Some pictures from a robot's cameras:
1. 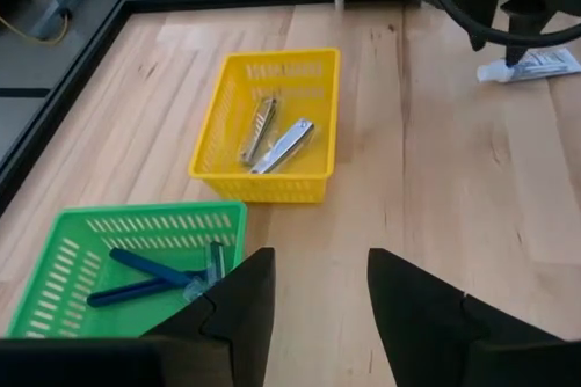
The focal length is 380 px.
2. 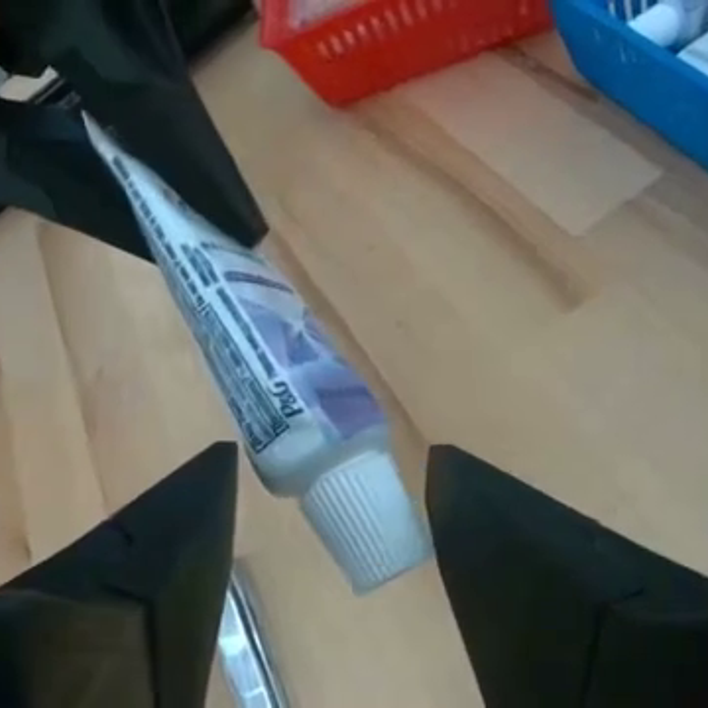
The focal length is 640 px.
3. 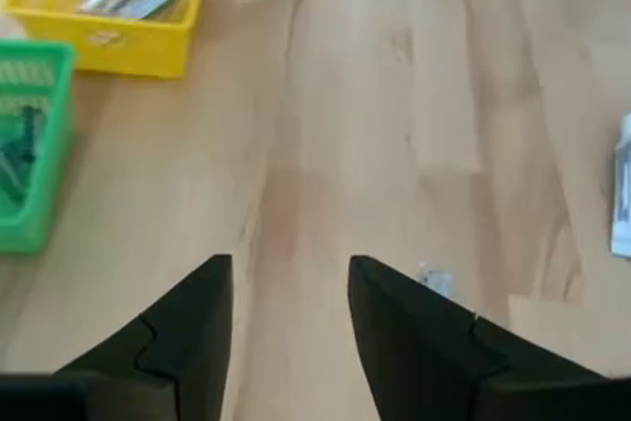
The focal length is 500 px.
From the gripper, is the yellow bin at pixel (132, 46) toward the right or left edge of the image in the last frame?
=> left
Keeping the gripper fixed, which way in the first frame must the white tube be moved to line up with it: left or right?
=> left
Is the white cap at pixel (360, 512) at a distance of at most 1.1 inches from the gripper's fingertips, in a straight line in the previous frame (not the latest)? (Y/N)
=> Y
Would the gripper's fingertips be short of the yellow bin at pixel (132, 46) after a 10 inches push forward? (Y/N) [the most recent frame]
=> N
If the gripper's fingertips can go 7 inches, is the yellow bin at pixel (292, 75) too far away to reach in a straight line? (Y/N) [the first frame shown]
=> Y
